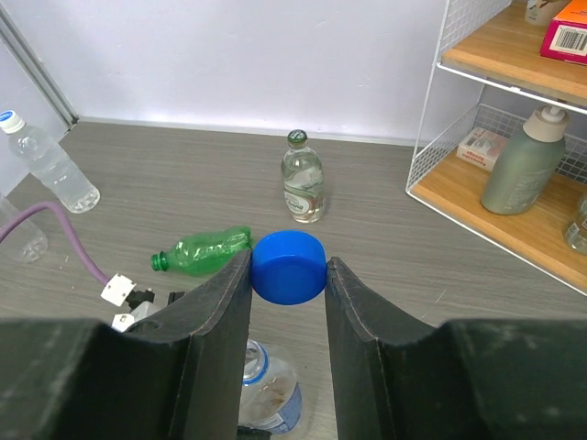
Under the convention that brightness falls off with distance from the lens in a depth image, which object shows up more dimly, the small round blue plastic cap at pixel (288, 272) or the labelled bottle at pixel (303, 173)? Answer: The labelled bottle
Would it be a mistake to say the labelled bottle at pixel (303, 173) is farther from the camera than the small round blue plastic cap at pixel (288, 272)? Answer: No
